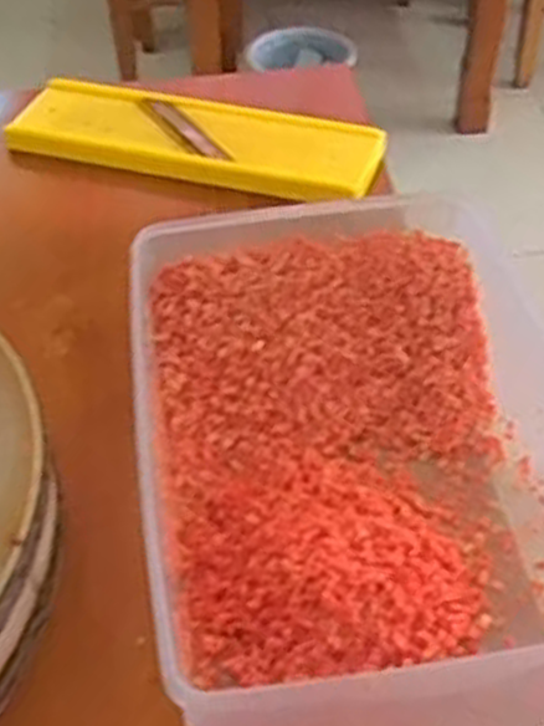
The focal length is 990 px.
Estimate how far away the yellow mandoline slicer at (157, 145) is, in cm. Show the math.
Edges: (19, 113), (379, 174)
Physical span ≈ 34.0 cm
Span in pixels = √((379 - 19)² + (174 - 113)²) = 365 px
Depth = focal length · physical span / span in pixels = 990 · 34.0 / 365 = 92.2 cm
